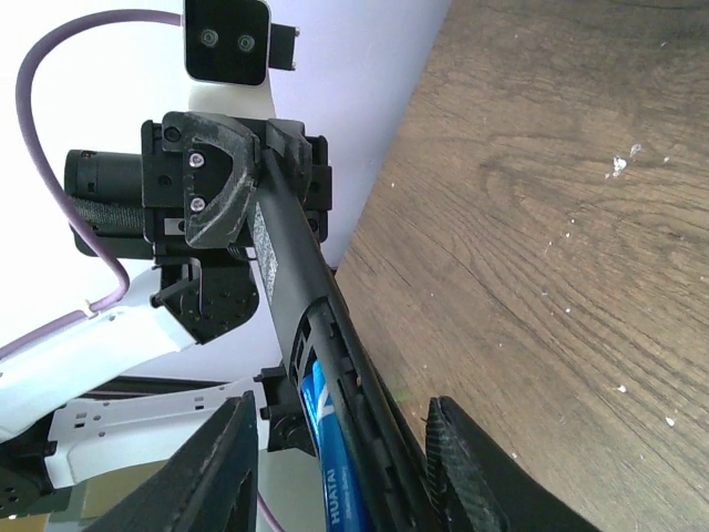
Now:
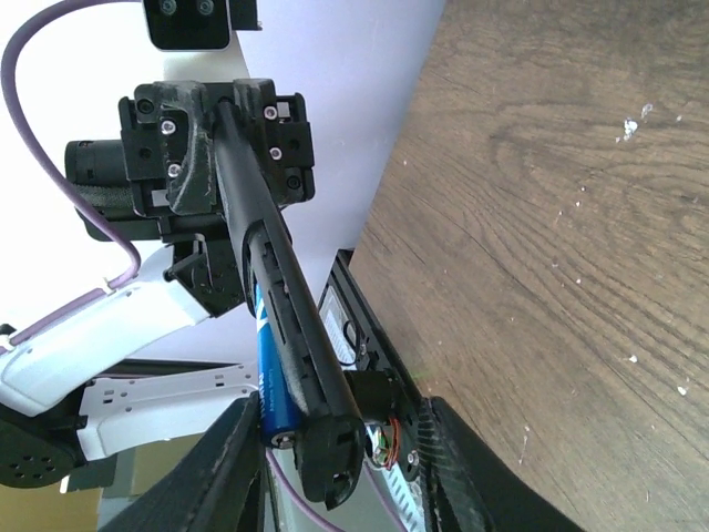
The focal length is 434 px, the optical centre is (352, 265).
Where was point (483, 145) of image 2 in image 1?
[473, 173]
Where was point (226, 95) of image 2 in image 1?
moved
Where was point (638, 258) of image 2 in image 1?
[627, 291]
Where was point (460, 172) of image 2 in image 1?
[449, 197]
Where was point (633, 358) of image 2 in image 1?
[622, 388]
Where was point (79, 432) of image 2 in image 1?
[47, 459]
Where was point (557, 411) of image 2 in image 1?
[545, 439]
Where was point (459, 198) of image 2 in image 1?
[447, 223]
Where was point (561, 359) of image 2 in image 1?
[549, 387]
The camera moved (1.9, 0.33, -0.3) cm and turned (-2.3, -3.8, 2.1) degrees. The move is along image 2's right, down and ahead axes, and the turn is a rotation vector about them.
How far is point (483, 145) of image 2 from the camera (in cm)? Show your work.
In image 1: (473, 173)
Lens distortion: small
Without the rotation = (473, 173) rotated by (2.3, 3.8, -2.1) degrees = (502, 147)
Parallax in x = 502 - 483 = 19 px
Pixels from centre = 502 - 352 = 150 px
Depth = (focal length * move right - pixels from centre * move ahead) / parallax = (434 * 1.9 - 150 * (-0.3)) / 19 = (824.6 - (-45)) / 19 = 869.6 / 19 = 45.8 cm
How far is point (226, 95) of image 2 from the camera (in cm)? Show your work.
In image 1: it moved, so can't triangulate
Depth by eye: about 16.8 cm
